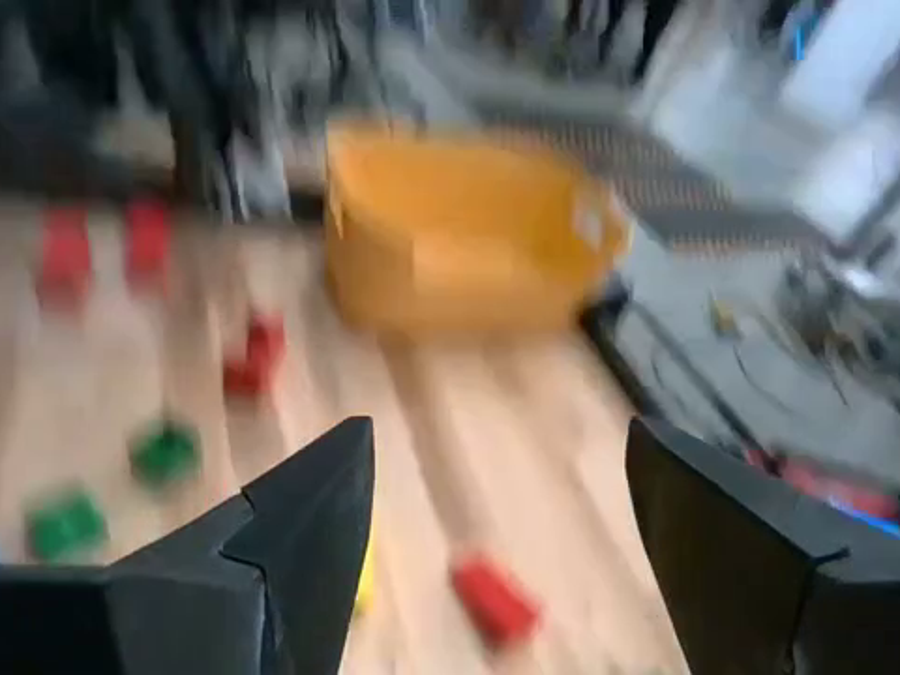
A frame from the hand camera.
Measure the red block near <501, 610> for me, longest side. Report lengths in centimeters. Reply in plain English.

around 6.3 centimeters

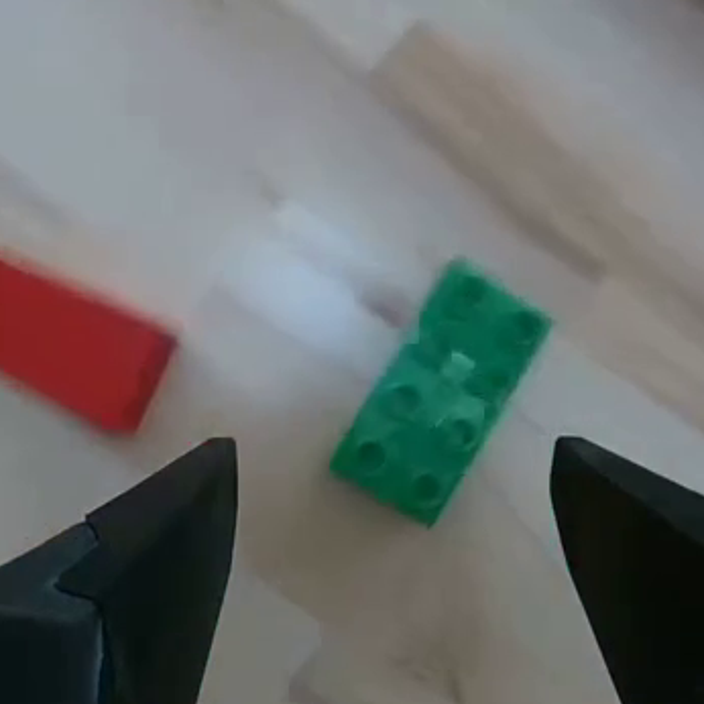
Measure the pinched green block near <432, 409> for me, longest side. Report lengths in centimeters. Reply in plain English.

around 6.1 centimeters

